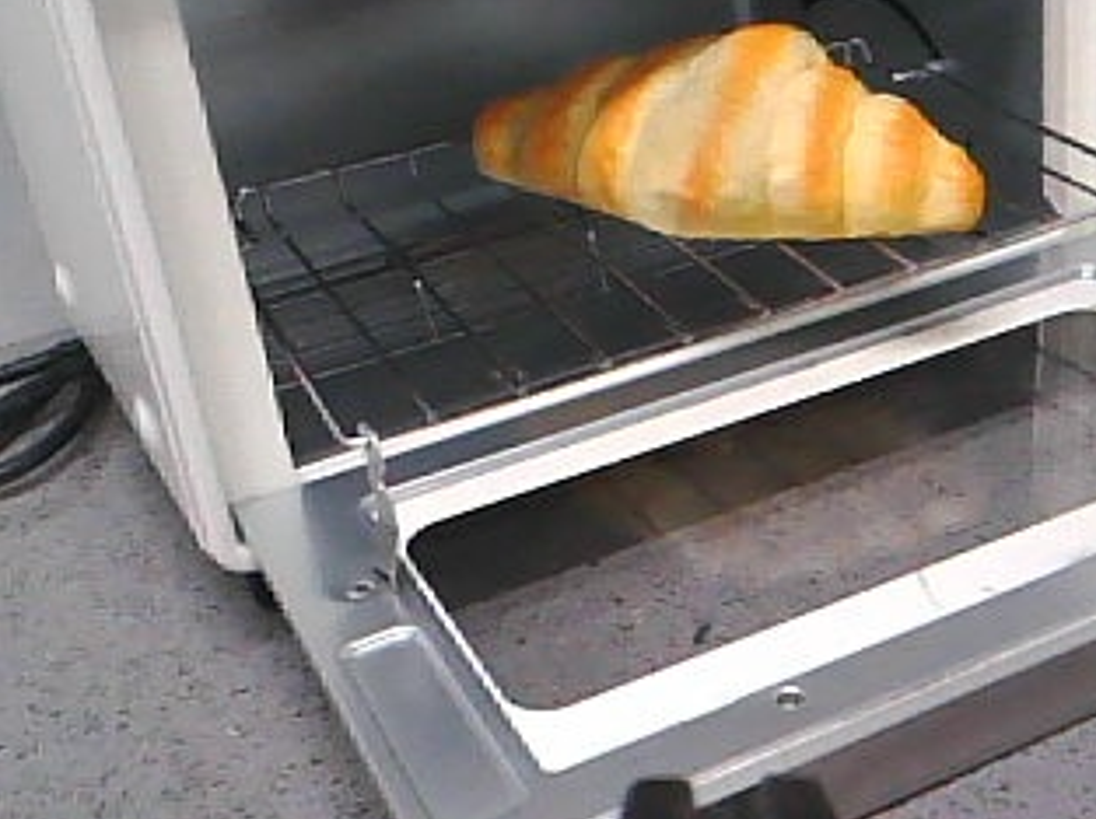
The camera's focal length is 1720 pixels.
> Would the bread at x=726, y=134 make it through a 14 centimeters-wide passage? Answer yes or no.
Yes
